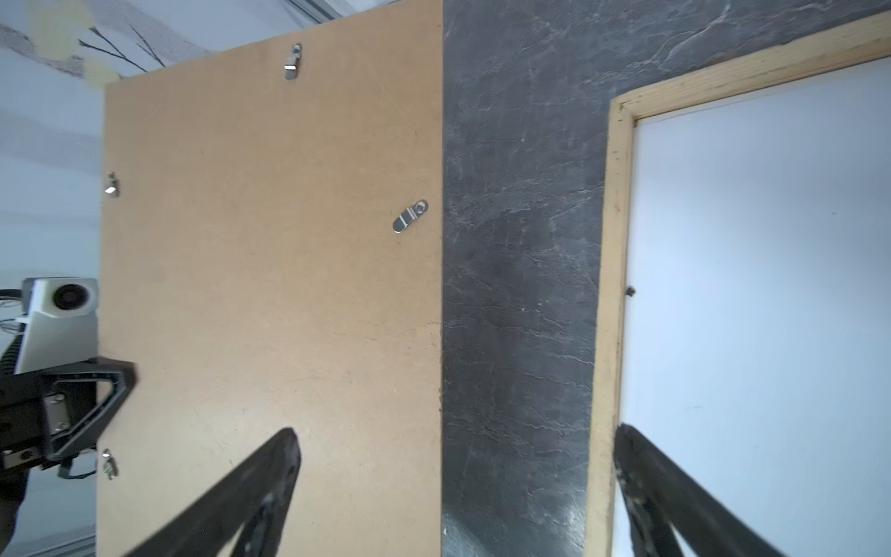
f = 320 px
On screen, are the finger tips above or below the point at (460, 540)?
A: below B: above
B

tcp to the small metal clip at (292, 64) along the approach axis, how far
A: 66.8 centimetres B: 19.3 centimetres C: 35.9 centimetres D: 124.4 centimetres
B

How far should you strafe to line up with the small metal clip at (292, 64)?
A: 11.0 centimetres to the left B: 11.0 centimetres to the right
A

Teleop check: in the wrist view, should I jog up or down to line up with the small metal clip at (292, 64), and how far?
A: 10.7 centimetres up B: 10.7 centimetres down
A

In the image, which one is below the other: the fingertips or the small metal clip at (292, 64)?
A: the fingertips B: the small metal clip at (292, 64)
A

